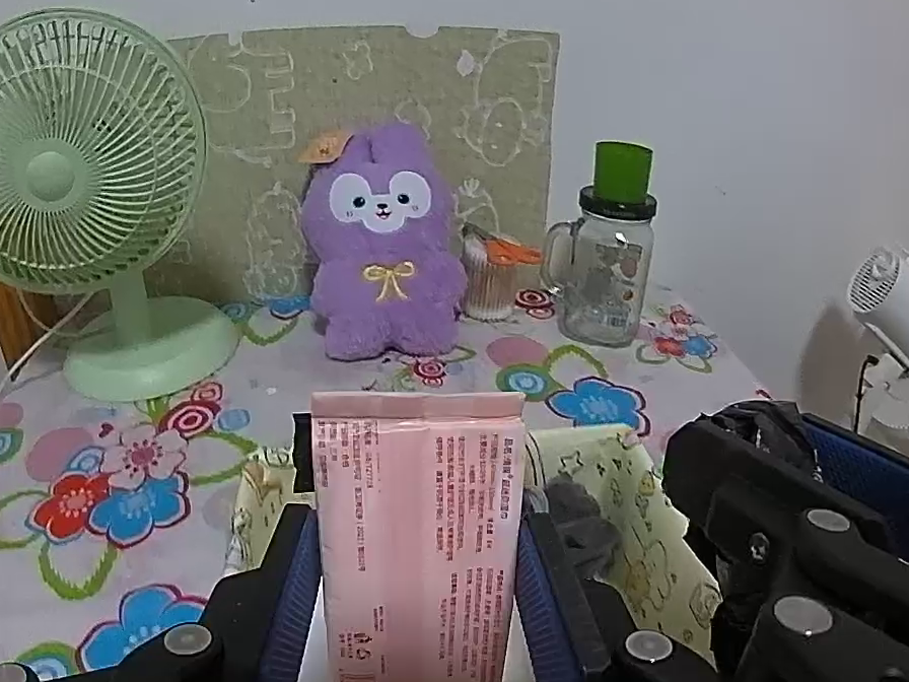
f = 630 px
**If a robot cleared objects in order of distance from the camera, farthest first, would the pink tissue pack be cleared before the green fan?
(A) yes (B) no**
B

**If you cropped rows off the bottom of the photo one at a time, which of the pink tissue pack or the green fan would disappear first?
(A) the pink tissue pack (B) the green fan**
A

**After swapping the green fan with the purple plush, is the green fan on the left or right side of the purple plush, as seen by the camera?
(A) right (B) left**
A

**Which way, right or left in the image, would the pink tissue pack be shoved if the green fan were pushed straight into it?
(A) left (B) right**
B

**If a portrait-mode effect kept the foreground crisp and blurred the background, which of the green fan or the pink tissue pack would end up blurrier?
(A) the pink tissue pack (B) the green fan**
B

